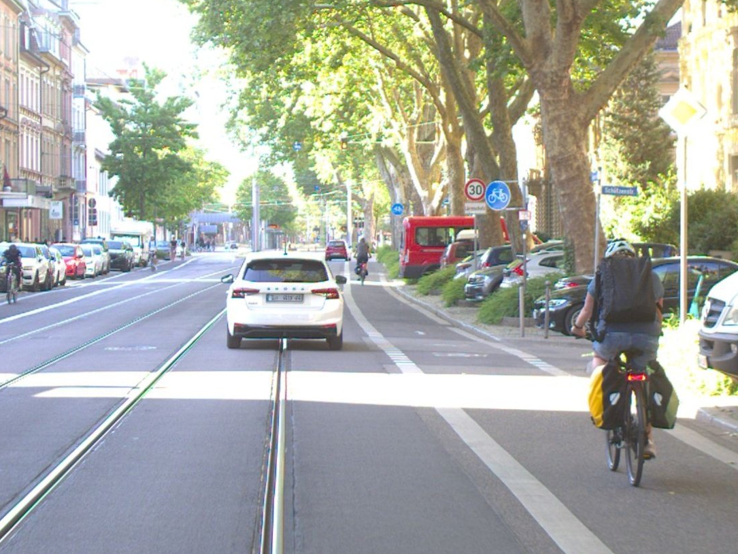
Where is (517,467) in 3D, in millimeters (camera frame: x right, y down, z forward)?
(1068, 1363, 16830)

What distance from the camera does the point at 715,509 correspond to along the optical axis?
1451 centimetres

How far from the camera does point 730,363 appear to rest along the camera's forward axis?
821 inches

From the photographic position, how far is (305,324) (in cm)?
3316

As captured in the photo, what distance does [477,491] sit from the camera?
1504 cm

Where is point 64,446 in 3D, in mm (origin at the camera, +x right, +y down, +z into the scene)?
(-2319, 1286, 17722)

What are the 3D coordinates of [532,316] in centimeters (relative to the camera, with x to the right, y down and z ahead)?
(331, 78, 4735)

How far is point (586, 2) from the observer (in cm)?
4682

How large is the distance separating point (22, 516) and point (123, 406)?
8702mm

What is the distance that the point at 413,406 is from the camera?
22487 millimetres

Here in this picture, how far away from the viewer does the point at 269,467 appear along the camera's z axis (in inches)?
635

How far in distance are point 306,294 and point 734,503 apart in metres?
18.7

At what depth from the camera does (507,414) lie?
2184cm

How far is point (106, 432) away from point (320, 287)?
14219 mm

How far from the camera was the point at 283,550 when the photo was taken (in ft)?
39.6
